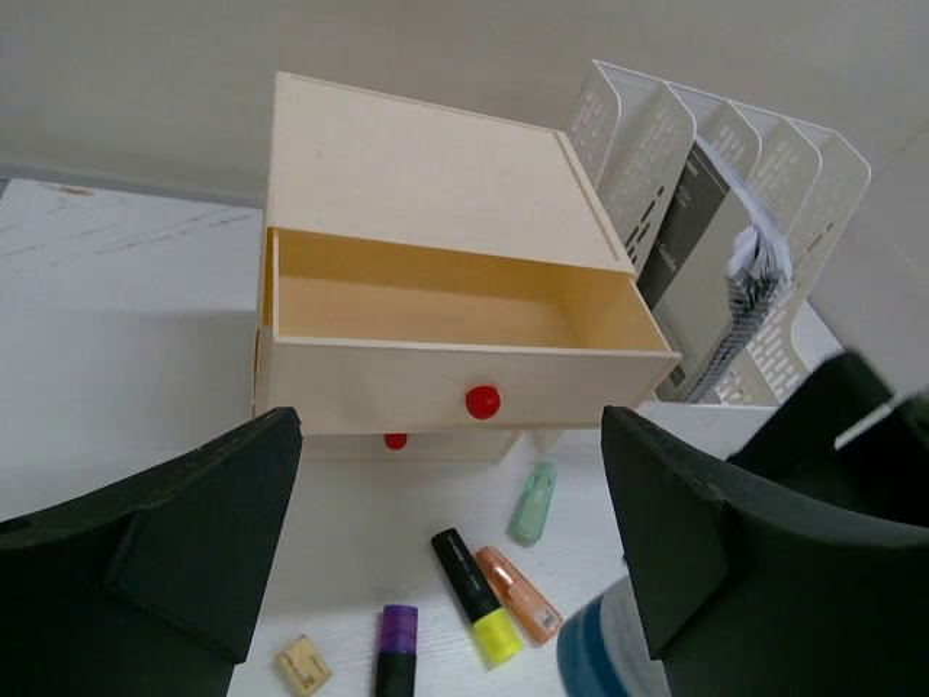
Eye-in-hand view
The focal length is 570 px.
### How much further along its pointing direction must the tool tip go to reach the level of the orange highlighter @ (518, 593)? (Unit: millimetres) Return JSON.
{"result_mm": 54}

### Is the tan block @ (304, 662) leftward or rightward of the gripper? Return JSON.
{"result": "left"}

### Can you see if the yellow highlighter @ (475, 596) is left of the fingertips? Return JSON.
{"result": false}

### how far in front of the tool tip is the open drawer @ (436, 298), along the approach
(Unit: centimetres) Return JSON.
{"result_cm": 19.5}

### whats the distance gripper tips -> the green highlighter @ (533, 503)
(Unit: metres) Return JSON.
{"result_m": 0.381}

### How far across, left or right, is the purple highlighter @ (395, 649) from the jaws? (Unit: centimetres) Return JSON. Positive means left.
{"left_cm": 4.5}

